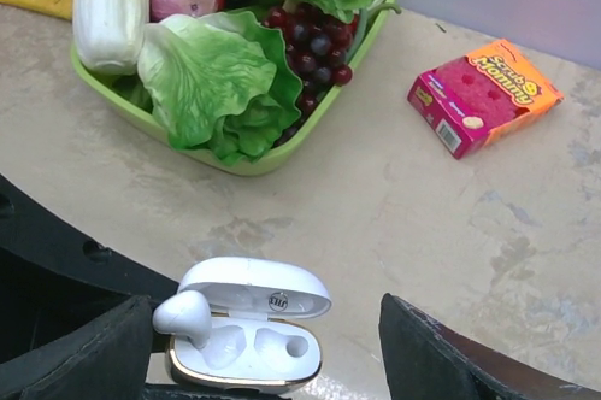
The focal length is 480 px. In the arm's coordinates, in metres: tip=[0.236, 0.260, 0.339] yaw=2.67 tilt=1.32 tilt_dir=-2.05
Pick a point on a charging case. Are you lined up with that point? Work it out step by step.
Charging case: at (258, 351)
Spot straight below the gripper: (264, 322)
Gap right in the image: about -0.002 m
Gap up in the image: about -0.010 m
Image right, in the arm's axes = (cos(yaw), sin(yaw)) = (cos(2.67), sin(2.67)) = (-0.891, 0.454)
Image up, in the arm's axes = (-sin(yaw), cos(yaw)) = (-0.454, -0.891)
Move = gap right * image right + gap up * image up = -0.002 * (-0.891, 0.454) + (-0.010) * (-0.454, -0.891) = (0.006, 0.008) m
Goal = tip + move = (0.236, 0.260) + (0.006, 0.008) = (0.242, 0.268) m
Distance to move = sqrt(0.006^2 + 0.008^2) = 0.010 m
Lined up (within 0.02 m)? 0.010 < 0.02, so yes
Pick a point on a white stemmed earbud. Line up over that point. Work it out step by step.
White stemmed earbud: at (183, 315)
Spot straight below the gripper: (264, 322)
Gap right in the image: about -0.025 m
Gap up in the image: about -0.004 m
Image right, in the arm's axes = (cos(yaw), sin(yaw)) = (cos(2.67), sin(2.67)) = (-0.891, 0.454)
Image up, in the arm's axes = (-sin(yaw), cos(yaw)) = (-0.454, -0.891)
Move = gap right * image right + gap up * image up = -0.025 * (-0.891, 0.454) + (-0.004) * (-0.454, -0.891) = (0.024, -0.008) m
Goal = tip + move = (0.236, 0.260) + (0.024, -0.008) = (0.260, 0.252) m
Distance to move = sqrt(0.024^2 + (-0.008)^2) = 0.025 m
Lined up before moving (within 0.02 m)? 0.025 >= 0.02, so no
